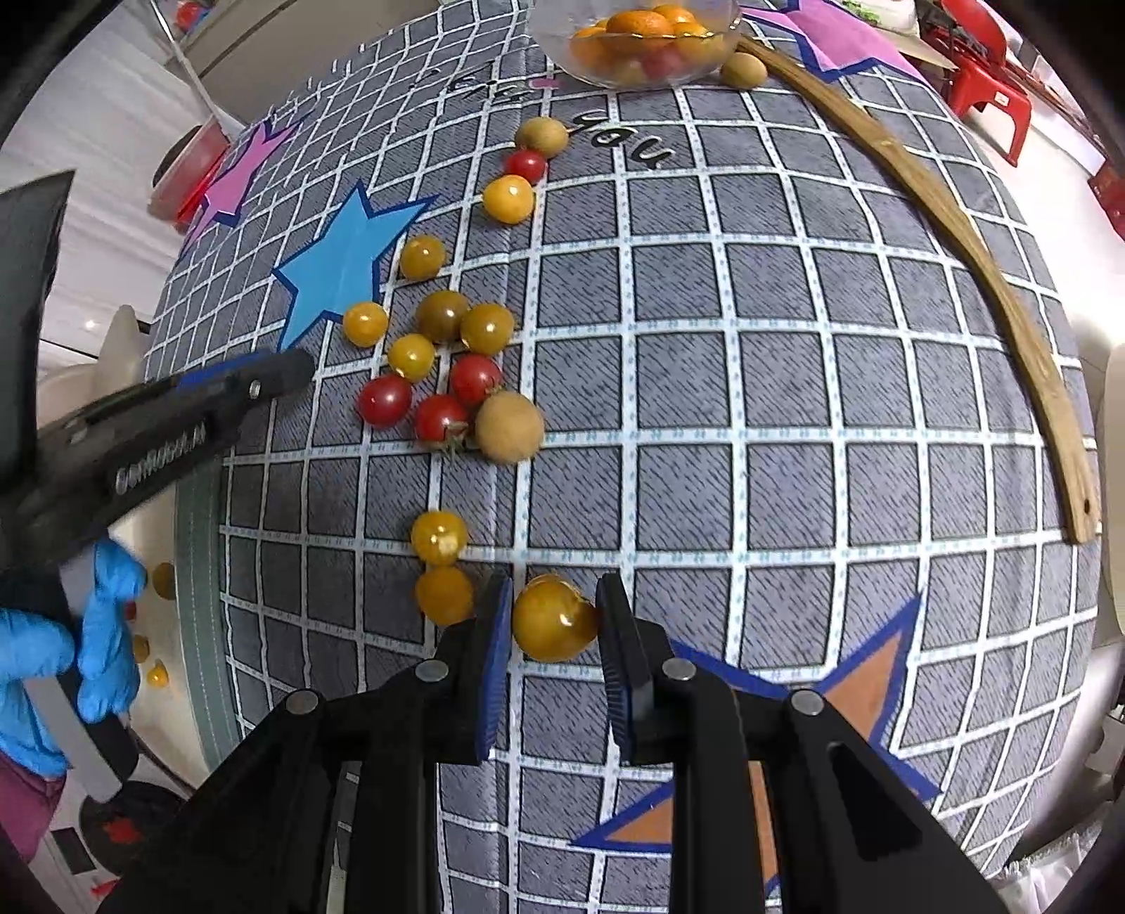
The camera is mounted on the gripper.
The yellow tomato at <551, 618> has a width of 0.021 meters.
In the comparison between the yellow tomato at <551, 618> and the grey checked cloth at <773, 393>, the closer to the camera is the yellow tomato.
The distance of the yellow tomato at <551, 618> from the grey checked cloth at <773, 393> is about 0.109 meters.
